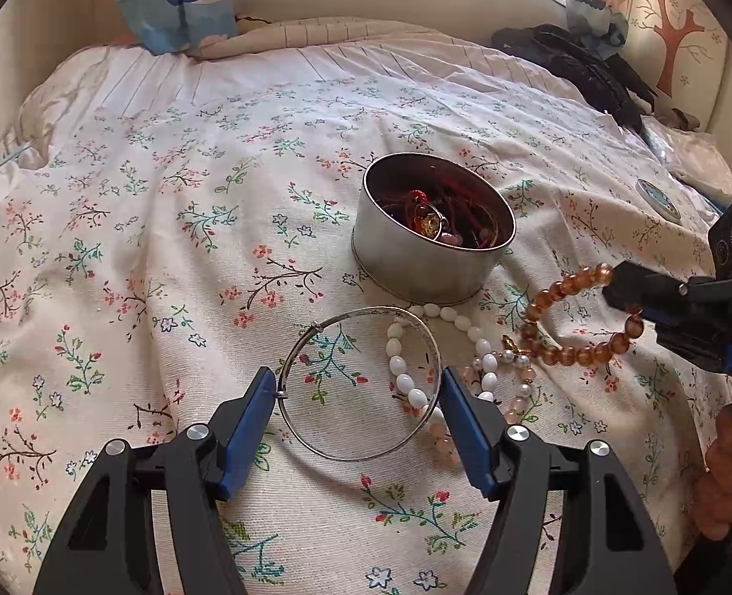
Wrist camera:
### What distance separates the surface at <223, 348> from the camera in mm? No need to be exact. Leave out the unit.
138

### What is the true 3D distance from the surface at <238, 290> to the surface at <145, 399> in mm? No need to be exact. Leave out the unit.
81

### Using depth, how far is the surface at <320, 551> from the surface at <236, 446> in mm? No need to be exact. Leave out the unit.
49

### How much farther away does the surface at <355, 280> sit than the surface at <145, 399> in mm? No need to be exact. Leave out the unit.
57

